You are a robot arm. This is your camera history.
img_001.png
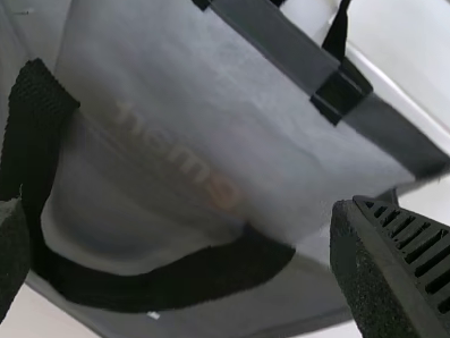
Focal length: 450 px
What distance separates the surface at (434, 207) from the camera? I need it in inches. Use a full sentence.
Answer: Measured from the camera, the surface at (434, 207) is 14.2 in away.
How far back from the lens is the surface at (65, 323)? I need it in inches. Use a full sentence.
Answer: The surface at (65, 323) lies at roughly 19.8 in from the camera.
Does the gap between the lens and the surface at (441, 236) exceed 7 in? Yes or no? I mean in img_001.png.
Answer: no
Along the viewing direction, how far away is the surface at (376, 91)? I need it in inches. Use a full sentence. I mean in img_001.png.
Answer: The distance from the camera to the surface at (376, 91) is 12.5 in.
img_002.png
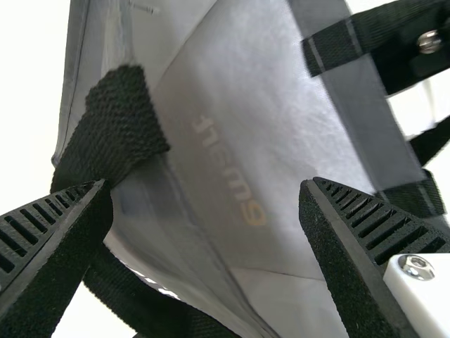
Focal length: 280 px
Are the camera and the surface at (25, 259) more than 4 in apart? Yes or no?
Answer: no
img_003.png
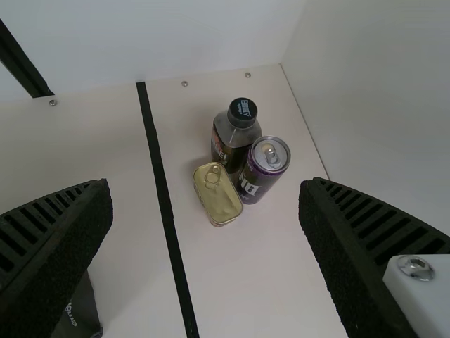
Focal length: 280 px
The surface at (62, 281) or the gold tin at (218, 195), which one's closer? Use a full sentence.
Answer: Out of the gold tin at (218, 195) and the surface at (62, 281), closest to the camera is the surface at (62, 281).
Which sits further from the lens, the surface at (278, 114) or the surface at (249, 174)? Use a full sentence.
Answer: In this photo, of the surface at (249, 174) and the surface at (278, 114), the more distant one is the surface at (278, 114).
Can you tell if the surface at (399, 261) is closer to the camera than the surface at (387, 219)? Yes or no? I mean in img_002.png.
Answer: yes
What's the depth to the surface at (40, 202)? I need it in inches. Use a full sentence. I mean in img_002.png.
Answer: From where the picture was taken, the surface at (40, 202) is about 3.5 in away.
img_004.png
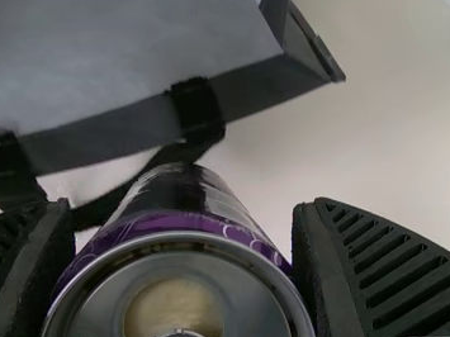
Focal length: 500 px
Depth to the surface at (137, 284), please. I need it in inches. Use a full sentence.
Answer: By my estimate, the surface at (137, 284) is 3.7 in from the camera.
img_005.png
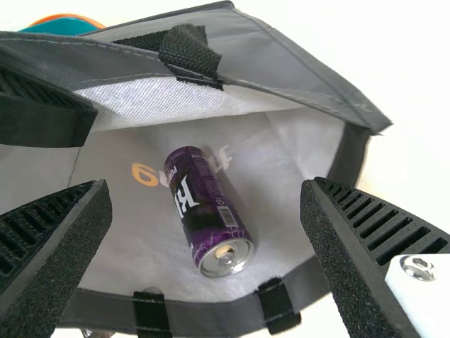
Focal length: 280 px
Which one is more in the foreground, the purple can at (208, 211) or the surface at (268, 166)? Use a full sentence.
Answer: Looking at the purple can at (208, 211) and the surface at (268, 166), the camera sits closer to the purple can at (208, 211).
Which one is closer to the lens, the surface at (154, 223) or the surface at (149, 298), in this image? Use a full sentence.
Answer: For the surface at (154, 223) versus the surface at (149, 298), closer to the camera is the surface at (149, 298).
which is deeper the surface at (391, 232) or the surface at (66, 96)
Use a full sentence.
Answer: Of the pair the surface at (391, 232) and the surface at (66, 96), the one farther out is the surface at (66, 96).
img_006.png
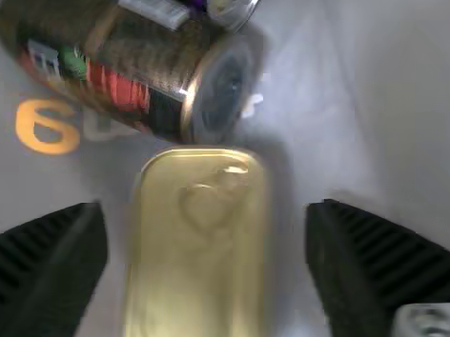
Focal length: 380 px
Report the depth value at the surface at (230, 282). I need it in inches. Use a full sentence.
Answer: The image puts the surface at (230, 282) at a depth of 5.6 in.
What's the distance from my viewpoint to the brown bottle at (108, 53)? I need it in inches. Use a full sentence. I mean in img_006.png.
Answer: From the lens, the brown bottle at (108, 53) is about 6.8 in away.
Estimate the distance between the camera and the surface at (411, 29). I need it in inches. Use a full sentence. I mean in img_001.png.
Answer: The distance between the lens and the surface at (411, 29) is 17.9 in.
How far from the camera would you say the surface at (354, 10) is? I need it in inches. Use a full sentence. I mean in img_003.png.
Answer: The distance from the camera to the surface at (354, 10) is 15.5 in.
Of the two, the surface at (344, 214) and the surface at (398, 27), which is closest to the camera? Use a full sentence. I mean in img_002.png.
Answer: Of the surface at (344, 214) and the surface at (398, 27), the lower depth value goes to the surface at (344, 214).
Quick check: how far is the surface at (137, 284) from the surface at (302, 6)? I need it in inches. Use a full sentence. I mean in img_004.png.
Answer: In the real scene, the surface at (137, 284) and the surface at (302, 6) are separated by 15.5 in, point to point.
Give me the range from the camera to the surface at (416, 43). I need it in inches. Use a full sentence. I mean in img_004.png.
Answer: In camera coordinates, the surface at (416, 43) has a depth of 17.4 in.
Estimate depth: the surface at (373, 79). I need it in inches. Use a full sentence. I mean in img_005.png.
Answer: The surface at (373, 79) appears at a camera distance of 13.4 in.
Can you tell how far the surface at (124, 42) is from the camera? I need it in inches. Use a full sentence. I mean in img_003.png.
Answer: The distance from the camera to the surface at (124, 42) comes out to 18.5 in.
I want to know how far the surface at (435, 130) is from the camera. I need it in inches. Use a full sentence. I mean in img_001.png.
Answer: The surface at (435, 130) appears at a camera distance of 12.6 in.
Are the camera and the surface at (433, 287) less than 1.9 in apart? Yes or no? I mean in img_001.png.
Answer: no
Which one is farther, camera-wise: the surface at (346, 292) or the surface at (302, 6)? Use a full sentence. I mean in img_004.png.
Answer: Comparing how far the surface at (346, 292) and the surface at (302, 6) are from the camera, the farther is the surface at (302, 6).
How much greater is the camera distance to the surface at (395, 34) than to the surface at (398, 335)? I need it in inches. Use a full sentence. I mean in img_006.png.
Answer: Compared with the surface at (398, 335), the surface at (395, 34) is farther from the lens by 6.6 in.
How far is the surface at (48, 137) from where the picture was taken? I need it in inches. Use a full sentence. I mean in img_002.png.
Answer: The estimated depth of the surface at (48, 137) from the camera is 16.5 in.
